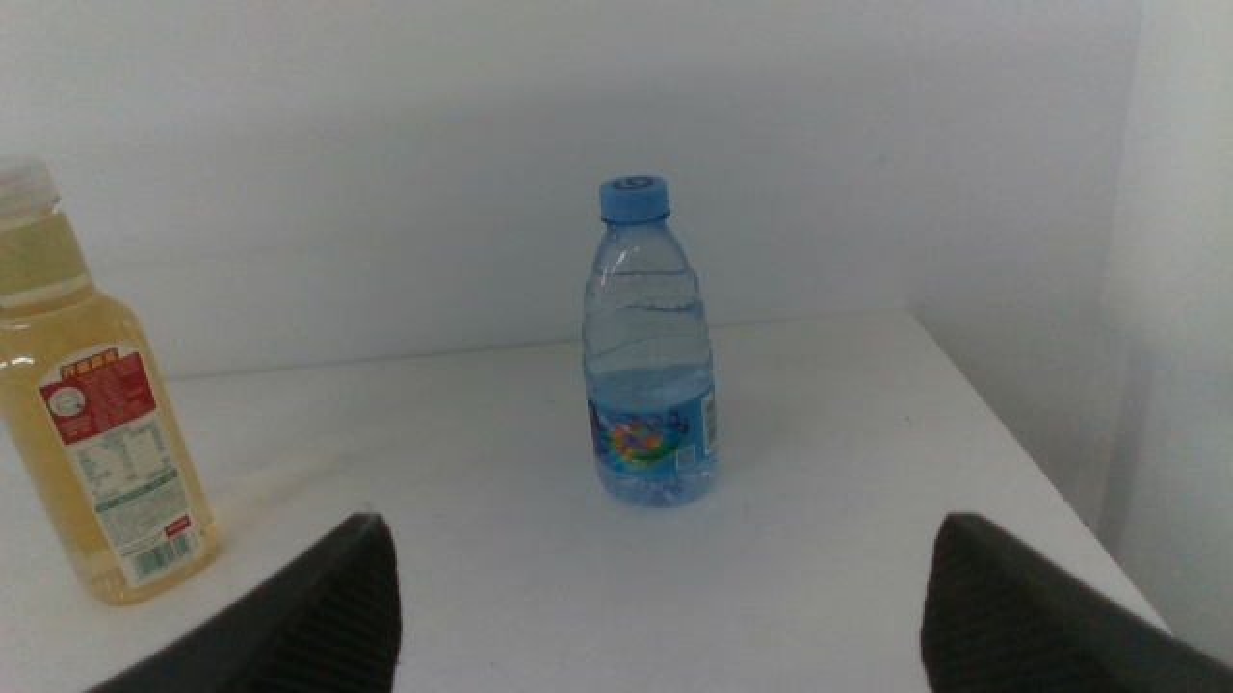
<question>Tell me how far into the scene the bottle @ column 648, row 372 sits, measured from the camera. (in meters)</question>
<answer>Somewhere near 0.415 m.</answer>
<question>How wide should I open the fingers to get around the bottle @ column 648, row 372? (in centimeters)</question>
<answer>6.0 cm</answer>
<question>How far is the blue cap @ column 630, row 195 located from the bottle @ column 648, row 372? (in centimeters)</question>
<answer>Looks like 8.4 cm.</answer>
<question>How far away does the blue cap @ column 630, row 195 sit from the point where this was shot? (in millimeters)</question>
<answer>389 mm or so.</answer>
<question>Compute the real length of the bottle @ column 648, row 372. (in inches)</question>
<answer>That's around 6.5 in.</answer>
